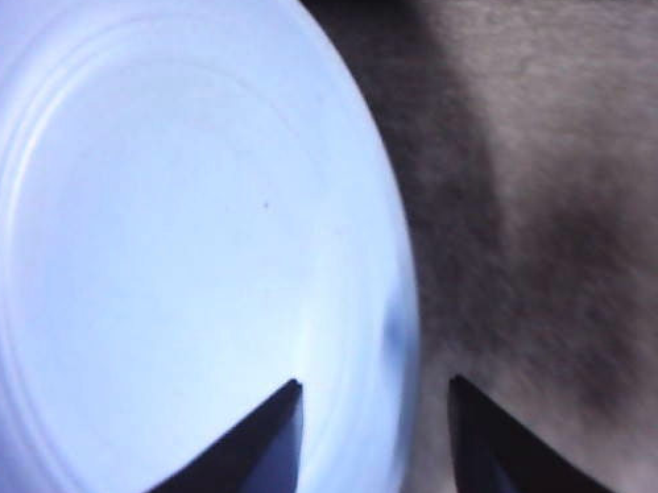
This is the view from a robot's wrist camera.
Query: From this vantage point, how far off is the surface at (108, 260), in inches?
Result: 7.7 in
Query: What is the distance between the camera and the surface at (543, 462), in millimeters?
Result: 85 mm
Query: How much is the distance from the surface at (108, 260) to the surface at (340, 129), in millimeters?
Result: 96 mm
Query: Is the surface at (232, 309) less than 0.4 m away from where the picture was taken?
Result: yes
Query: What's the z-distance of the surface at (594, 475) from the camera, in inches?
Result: 4.8 in
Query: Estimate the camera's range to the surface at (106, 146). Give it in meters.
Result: 0.194 m
